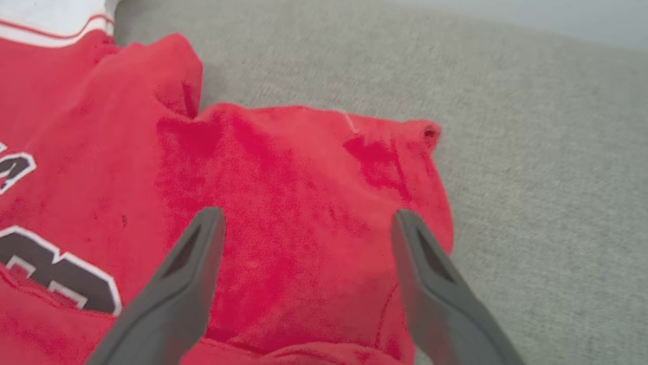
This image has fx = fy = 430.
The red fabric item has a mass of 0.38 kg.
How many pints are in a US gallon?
8 pints

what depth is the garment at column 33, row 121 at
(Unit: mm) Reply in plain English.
I'd estimate 233 mm.

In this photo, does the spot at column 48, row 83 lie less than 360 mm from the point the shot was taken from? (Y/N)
Y

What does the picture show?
A red garment with dark, white-edged markings lies crumpled on a grey fabric surface, with two gripper fingers in the foreground.

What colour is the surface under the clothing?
The surface is grey.

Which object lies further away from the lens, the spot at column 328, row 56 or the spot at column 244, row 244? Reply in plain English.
That's the spot at column 328, row 56.

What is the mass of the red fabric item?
Its mass is 0.38 kg.

